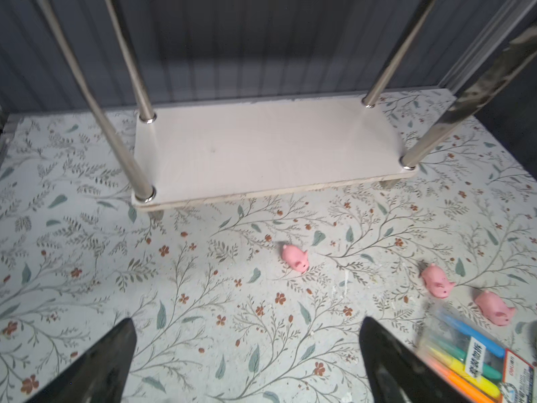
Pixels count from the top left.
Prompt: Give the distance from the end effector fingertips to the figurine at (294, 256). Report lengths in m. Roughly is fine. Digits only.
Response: 0.27

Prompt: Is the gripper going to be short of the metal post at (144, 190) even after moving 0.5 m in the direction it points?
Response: No.

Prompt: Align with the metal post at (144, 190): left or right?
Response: left

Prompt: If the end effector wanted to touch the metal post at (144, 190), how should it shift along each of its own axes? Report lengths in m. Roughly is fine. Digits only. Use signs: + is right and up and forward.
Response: [-0.14, -0.04, 0.23]

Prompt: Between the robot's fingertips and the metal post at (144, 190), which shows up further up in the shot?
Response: The metal post at (144, 190).

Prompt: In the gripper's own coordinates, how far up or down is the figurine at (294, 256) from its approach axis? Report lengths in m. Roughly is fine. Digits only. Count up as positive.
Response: -0.14

